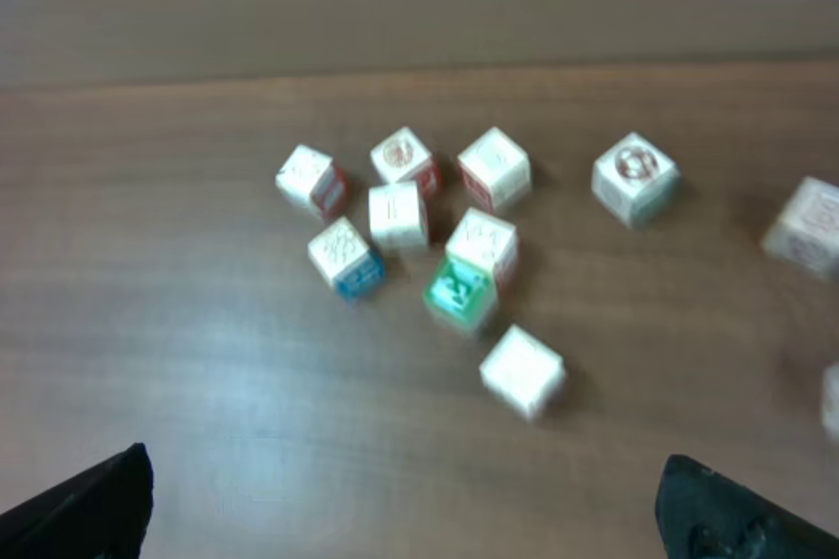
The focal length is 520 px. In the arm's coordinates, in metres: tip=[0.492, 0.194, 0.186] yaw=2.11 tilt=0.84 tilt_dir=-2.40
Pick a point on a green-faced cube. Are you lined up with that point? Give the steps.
Green-faced cube: pixel (462, 290)
Going straight down, the gripper lands at: (490, 496)
Error right in the image ~ -0.007 m
Error up in the image ~ 0.103 m
Image right, in the arm's axes = (cos(yaw), sin(yaw)) = (cos(2.11), sin(2.11)) = (-0.513, 0.858)
Image up, in the arm's axes = (-sin(yaw), cos(yaw)) = (-0.858, -0.513)
Move = error right * image right + error up * image up = -0.007 * (-0.513, 0.858) + 0.103 * (-0.858, -0.513) = (-0.085, -0.059) m
Goal = tip + move = (0.492, 0.194) + (-0.085, -0.059) = (0.407, 0.135) m
Distance to move = sqrt((-0.085)**2 + (-0.059)**2) = 0.103 m
Lined up (within 0.02 m)? 0.103 >= 0.02, so no
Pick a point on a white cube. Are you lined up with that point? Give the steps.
White cube: pixel (633, 169)
Going straight down, the gripper lands at: (490, 496)
Error right in the image ~ 0.090 m
Error up in the image ~ 0.165 m
Image right, in the arm's axes = (cos(yaw), sin(yaw)) = (cos(2.11), sin(2.11)) = (-0.513, 0.858)
Image up, in the arm's axes = (-sin(yaw), cos(yaw)) = (-0.858, -0.513)
Move = error right * image right + error up * image up = 0.090 * (-0.513, 0.858) + 0.165 * (-0.858, -0.513) = (-0.188, -0.007) m
Goal = tip + move = (0.492, 0.194) + (-0.188, -0.007) = (0.304, 0.187) m
Distance to move = sqrt((-0.188)**2 + (-0.007)**2) = 0.188 m
Lined up (within 0.02 m)? 0.188 >= 0.02, so no
